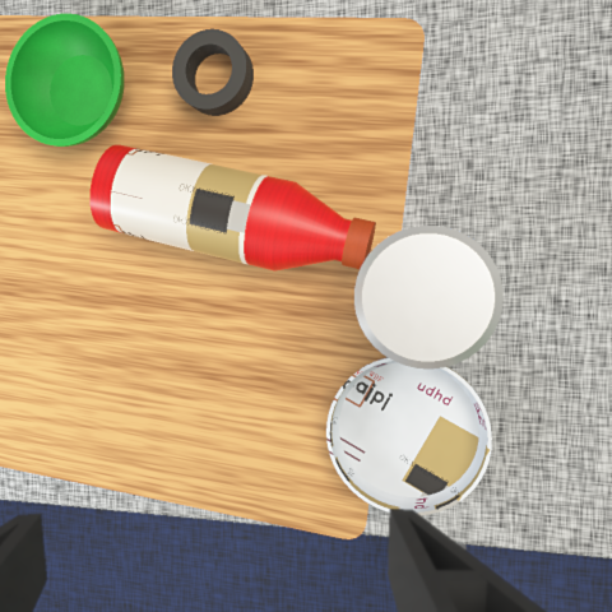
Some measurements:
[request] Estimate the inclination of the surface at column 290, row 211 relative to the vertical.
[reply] ~59 deg.
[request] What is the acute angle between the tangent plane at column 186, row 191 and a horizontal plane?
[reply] ~14 deg.
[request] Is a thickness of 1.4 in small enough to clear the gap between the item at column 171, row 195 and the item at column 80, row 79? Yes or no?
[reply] No.
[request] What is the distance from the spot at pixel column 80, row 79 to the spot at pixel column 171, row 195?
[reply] ~5.4 in.
